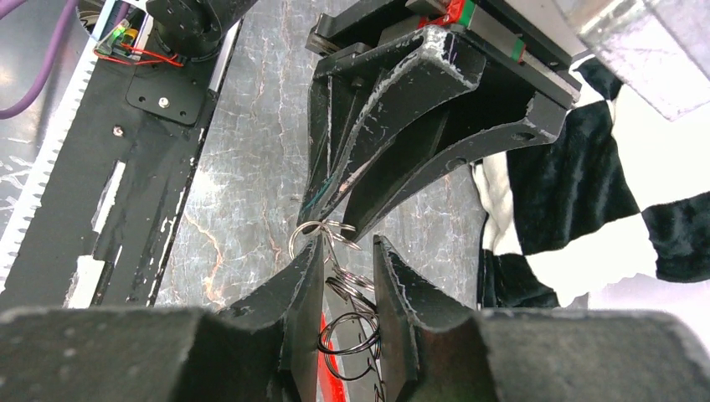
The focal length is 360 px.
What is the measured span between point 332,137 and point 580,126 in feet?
1.33

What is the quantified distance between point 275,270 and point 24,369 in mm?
396

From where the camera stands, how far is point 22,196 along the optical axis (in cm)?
32.3

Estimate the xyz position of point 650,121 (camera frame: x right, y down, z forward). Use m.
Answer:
(0.351, -0.096, 0.424)

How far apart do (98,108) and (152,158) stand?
6.8 centimetres

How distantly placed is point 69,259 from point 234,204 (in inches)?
6.19

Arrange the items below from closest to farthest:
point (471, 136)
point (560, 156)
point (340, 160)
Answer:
1. point (471, 136)
2. point (340, 160)
3. point (560, 156)

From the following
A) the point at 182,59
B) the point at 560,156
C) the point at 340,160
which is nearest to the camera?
the point at 340,160

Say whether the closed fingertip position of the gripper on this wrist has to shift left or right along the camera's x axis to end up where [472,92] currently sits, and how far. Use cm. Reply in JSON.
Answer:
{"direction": "right", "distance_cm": 4.8}

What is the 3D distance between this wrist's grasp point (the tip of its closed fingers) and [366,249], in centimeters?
32.8

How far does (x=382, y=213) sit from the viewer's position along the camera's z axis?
18.0 centimetres

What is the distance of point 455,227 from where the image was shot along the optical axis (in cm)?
54.6

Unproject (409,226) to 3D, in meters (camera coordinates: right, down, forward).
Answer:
(0.078, 0.034, 0.508)

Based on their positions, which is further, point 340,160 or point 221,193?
point 221,193

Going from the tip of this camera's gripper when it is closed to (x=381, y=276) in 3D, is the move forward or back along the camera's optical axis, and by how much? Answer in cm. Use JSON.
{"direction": "back", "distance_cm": 3.7}

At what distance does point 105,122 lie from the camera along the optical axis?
1.172 feet

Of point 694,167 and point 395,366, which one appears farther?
point 694,167

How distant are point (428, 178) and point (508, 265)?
0.41 metres

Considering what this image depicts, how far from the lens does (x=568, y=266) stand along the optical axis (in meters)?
0.48

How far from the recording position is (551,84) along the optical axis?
123 mm

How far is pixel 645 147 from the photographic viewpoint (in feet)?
1.38

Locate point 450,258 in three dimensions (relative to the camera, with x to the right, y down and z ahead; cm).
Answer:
(14.3, 8.3, 53.3)

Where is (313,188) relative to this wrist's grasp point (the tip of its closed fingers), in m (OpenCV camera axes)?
(-0.019, -0.024, 0.040)

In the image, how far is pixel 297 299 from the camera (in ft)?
0.28

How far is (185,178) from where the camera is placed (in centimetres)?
38.7

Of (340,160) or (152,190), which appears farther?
(152,190)

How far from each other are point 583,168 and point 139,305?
0.52m
